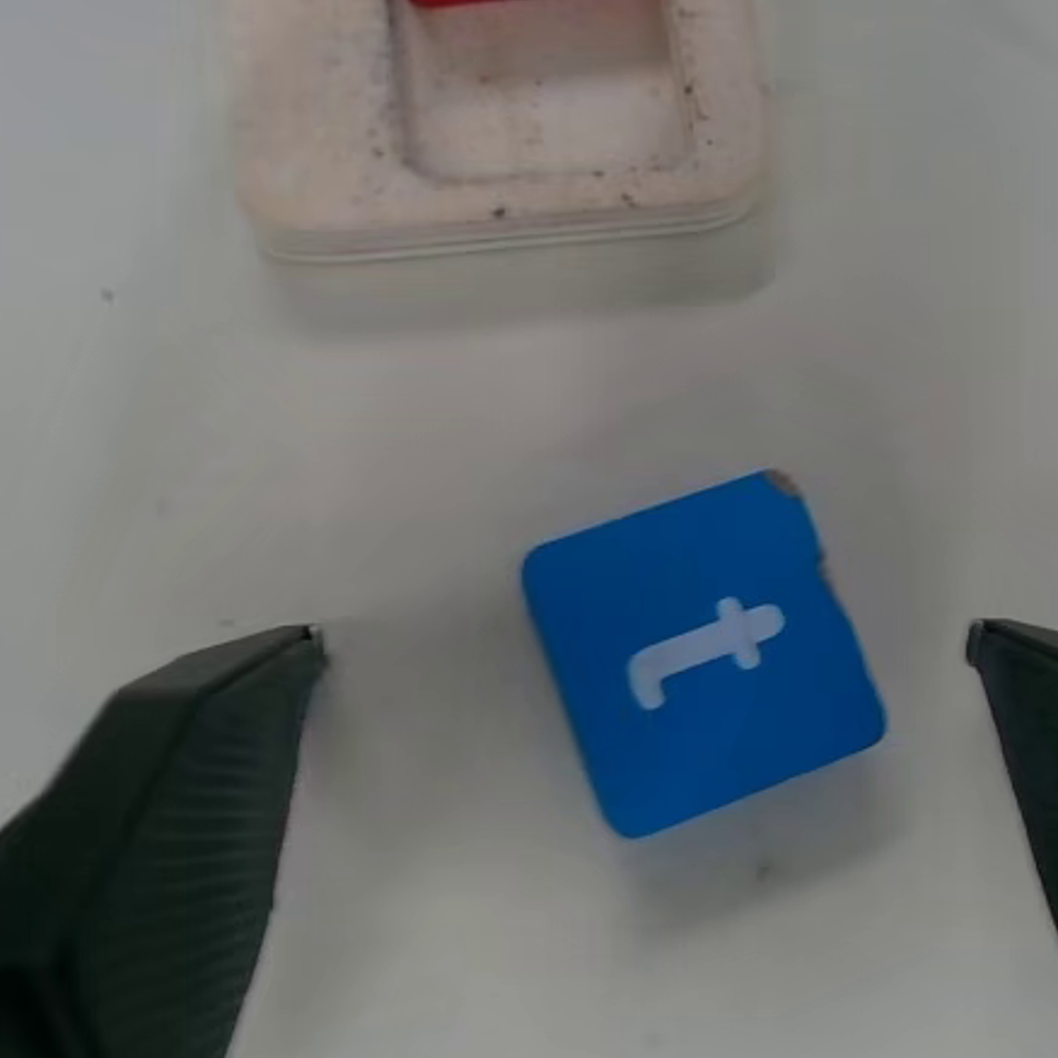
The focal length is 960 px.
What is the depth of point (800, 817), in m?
0.101
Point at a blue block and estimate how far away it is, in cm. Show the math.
Location: (704, 650)
Endpoints: (647, 510), (754, 790)
Size in pixels = √((754 - 647)² + (790 - 510)²) = 300 px
Physical size ≈ 2.9 cm
Distance from the camera = focal length × physical size / size in pixels = 960 × 2.9 / 300 = 9.3 cm
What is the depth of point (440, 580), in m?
0.104
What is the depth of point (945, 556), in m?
0.107
